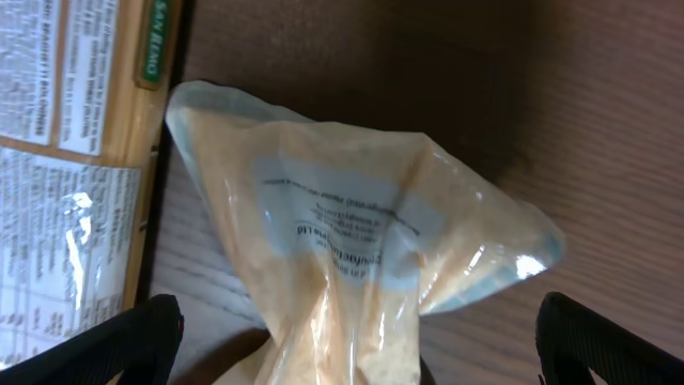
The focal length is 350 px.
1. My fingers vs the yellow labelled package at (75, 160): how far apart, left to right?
left by 83 mm
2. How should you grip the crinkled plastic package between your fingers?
Close gently on it so that the thin plastic doesn't tear and the contents aren't crushed.
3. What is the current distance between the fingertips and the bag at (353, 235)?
24 mm
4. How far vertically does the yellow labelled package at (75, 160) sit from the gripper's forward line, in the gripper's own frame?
up by 34 mm
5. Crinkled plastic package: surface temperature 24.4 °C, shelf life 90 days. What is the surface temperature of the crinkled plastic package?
Its surface temperature is 24.4 °C.
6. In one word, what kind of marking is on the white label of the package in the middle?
Text
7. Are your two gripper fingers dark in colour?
Yes, they're black.
